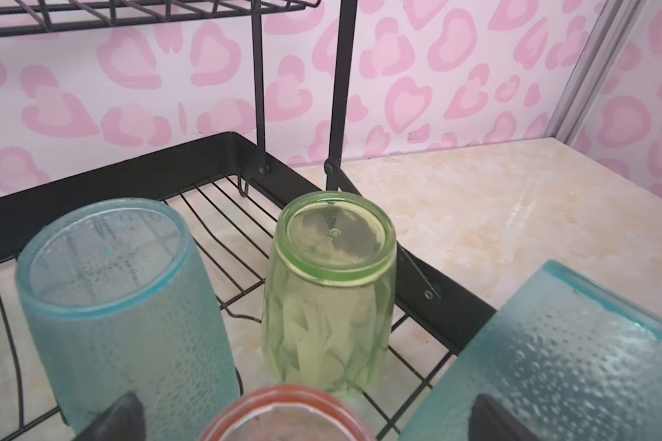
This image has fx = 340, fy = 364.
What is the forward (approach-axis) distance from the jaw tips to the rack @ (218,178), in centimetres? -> about 29.7 centimetres
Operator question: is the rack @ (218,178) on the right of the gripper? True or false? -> false
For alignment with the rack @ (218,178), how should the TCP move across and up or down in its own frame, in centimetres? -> 9.5 centimetres to the left, 4.8 centimetres down
